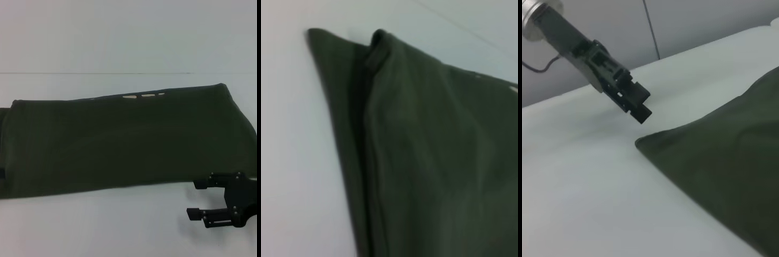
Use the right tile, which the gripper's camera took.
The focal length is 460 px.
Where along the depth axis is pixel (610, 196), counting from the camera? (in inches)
About 18.3 inches from the camera.

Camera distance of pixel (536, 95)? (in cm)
It's roughly 83.0 centimeters from the lens.

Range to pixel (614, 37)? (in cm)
83.9 centimeters.

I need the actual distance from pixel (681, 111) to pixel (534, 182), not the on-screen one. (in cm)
About 20.6 centimeters, straight-line.

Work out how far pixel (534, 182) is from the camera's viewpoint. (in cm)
53.3 centimeters, roughly.

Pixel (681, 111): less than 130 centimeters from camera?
Yes.

